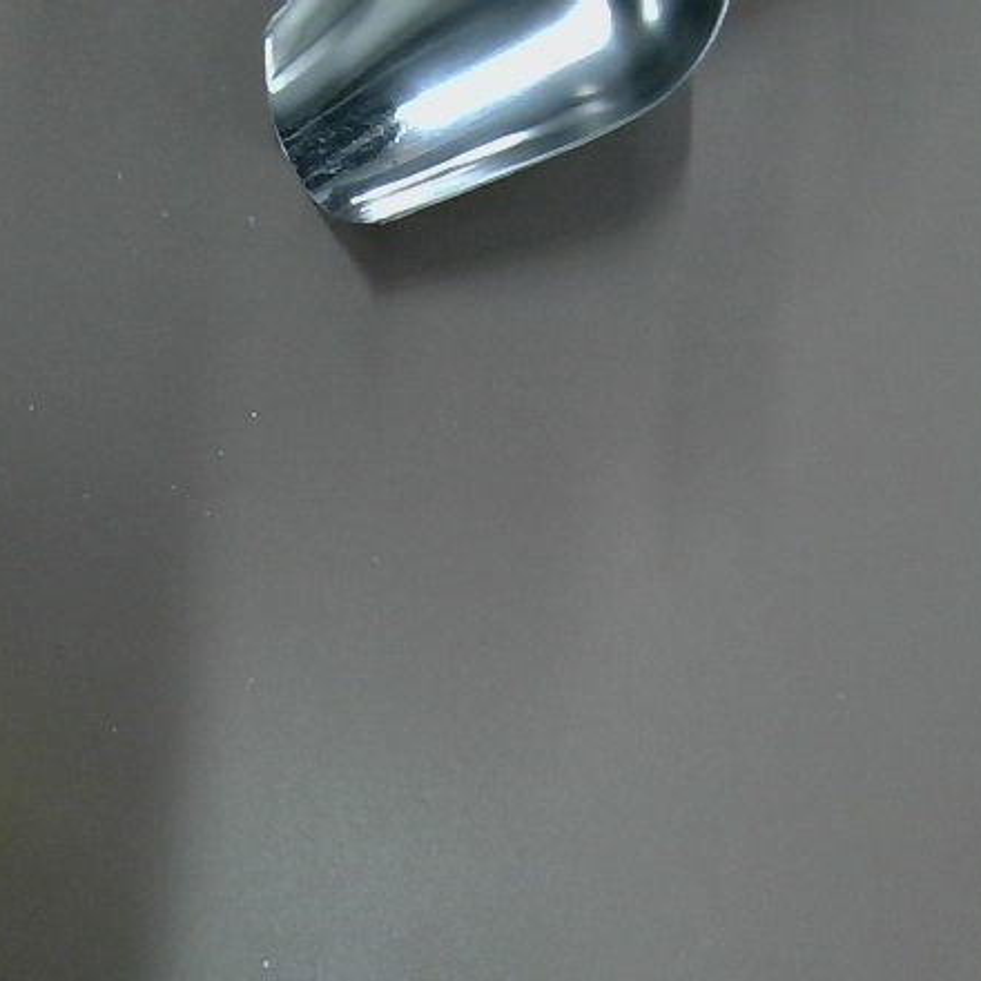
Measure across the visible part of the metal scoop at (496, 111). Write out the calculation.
Actual size ≈ 11.4 cm
Edge pixels: (273, 111), (643, 111)
Apparent size = 643 − 273 = 370 px
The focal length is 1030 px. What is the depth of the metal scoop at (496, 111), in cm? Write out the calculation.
Distance = focal length × actual size / apparent size = 1030 × 11.4 / 370 = 31.7 cm
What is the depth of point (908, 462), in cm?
34.8
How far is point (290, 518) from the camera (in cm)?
33.6
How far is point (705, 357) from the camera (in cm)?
34.3
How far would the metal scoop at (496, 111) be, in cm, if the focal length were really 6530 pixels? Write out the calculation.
Distance = focal length × actual size / apparent size = 6530 × 11.4 / 370 = 201.2 cm
